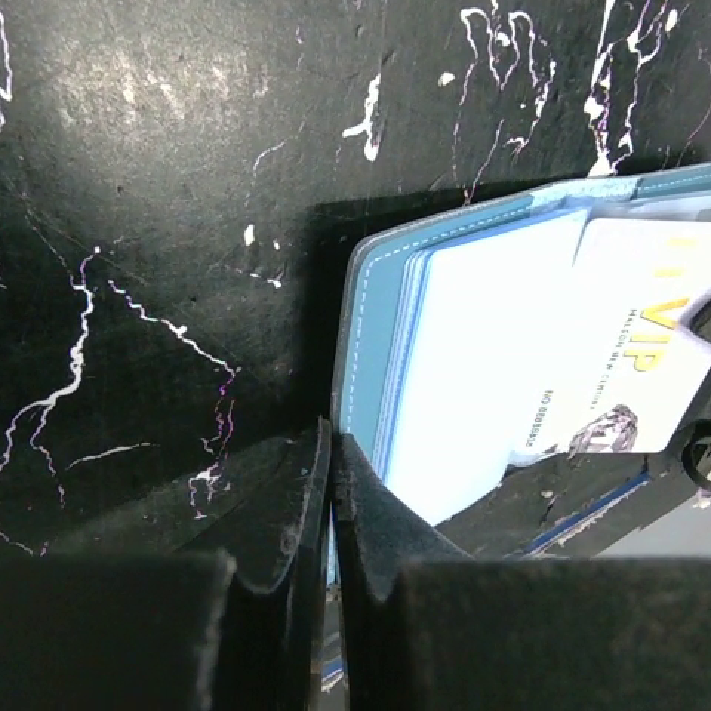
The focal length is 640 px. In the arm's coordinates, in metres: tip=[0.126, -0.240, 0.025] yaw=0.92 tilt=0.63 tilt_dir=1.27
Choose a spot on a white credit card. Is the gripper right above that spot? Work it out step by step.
White credit card: at (630, 366)
Where the gripper would land: (302, 410)
Error right in the picture ≈ 0.100 m
Error up in the picture ≈ -0.014 m (measured in the arm's xy plane; from this camera angle, the point appears above the landing spot)
Picture right, in the arm's axes = (cos(yaw), sin(yaw)) = (cos(0.92), sin(0.92)) = (0.606, 0.796)
Picture up, in the arm's axes = (-sin(yaw), cos(yaw)) = (-0.796, 0.606)
Move = error right · picture right + error up · picture up = 0.100 · (0.606, 0.796) + (-0.014) · (-0.796, 0.606) = (0.072, 0.071) m
Goal = tip + move = (0.126, -0.240) + (0.072, 0.071) = (0.198, -0.169) m
Distance to move = √(0.072² + 0.071²) = 0.101 m
Lined up (within 0.02 m)? 0.101 ≥ 0.02, so no
